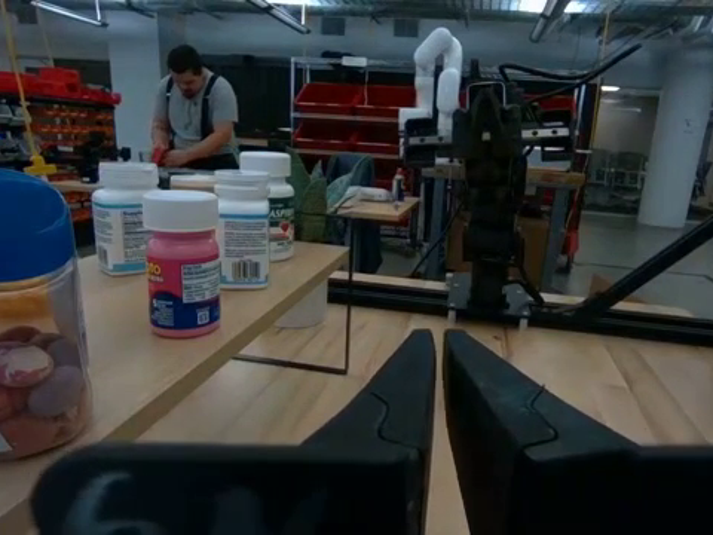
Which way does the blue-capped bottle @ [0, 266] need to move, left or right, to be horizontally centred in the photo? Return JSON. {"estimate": "right"}
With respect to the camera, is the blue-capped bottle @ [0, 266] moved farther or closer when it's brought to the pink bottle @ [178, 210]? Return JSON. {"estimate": "farther"}
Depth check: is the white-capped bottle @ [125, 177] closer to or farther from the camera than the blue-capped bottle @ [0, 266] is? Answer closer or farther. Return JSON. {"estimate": "farther"}
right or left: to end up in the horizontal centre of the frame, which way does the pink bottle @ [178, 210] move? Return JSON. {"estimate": "right"}
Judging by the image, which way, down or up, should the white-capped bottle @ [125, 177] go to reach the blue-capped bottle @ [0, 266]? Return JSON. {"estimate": "down"}
